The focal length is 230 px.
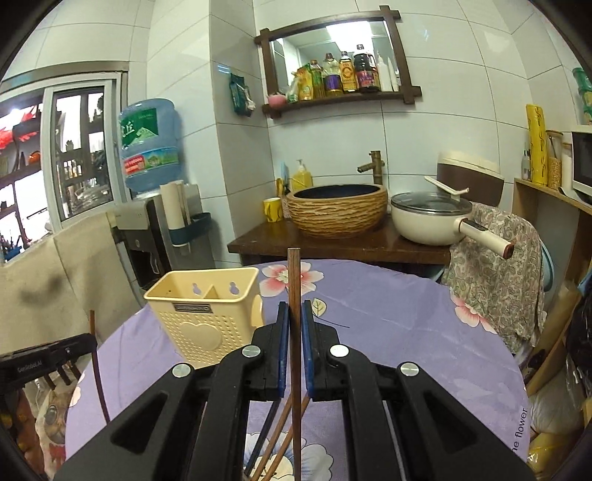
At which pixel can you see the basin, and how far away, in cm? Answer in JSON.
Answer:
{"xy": [337, 209], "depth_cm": 68.0}

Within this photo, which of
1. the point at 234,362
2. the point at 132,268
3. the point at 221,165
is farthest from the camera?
the point at 132,268

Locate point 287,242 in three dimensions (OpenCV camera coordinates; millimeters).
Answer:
(-29, -24, 794)

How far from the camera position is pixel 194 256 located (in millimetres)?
901

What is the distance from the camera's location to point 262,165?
106.1 cm

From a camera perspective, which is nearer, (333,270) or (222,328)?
(222,328)

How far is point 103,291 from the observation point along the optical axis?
74.2 centimetres

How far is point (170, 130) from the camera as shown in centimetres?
73.3

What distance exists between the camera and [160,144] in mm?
701

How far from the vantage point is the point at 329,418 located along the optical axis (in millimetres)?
213

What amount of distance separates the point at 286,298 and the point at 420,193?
0.60 m

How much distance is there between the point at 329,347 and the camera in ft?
0.26

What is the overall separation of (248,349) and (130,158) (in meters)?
0.94

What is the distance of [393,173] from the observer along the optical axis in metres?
0.94

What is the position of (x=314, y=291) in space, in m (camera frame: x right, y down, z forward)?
(0.040, 0.090, 0.477)

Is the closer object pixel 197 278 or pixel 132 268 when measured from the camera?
pixel 197 278

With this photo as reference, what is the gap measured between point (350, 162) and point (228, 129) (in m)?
0.57

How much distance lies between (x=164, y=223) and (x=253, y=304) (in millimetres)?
682
